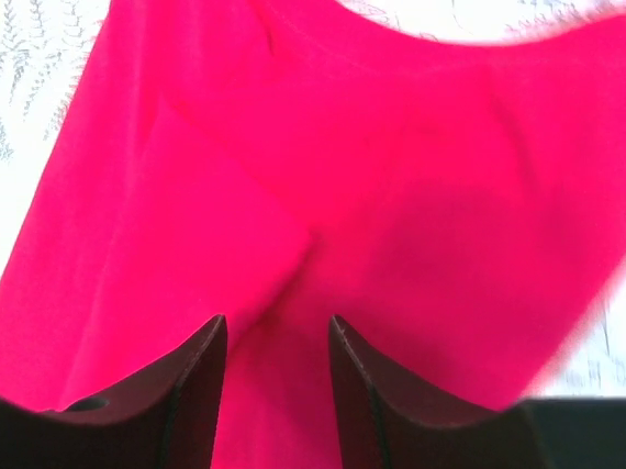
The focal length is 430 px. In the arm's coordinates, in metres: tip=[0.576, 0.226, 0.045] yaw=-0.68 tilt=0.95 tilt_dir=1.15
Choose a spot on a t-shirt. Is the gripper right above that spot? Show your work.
T-shirt: pixel (278, 165)
Going straight down, the gripper lands at: (292, 319)
Gap right in the picture ≈ -0.005 m
Gap up in the picture ≈ 0.060 m
Picture right, in the arm's axes = (cos(yaw), sin(yaw)) = (cos(-0.68), sin(-0.68)) = (0.778, -0.629)
Picture up, in the arm's axes = (-sin(yaw), cos(yaw)) = (0.629, 0.778)
Move = gap right × picture right + gap up × picture up = -0.005 × (0.778, -0.629) + 0.060 × (0.629, 0.778) = (0.034, 0.050) m
Goal = tip + move = (0.576, 0.226) + (0.034, 0.050) = (0.610, 0.276) m
Distance to move = √(0.034² + 0.050²) = 0.060 m
Lined up (within 0.02 m)? 0.060 ≥ 0.02, so no
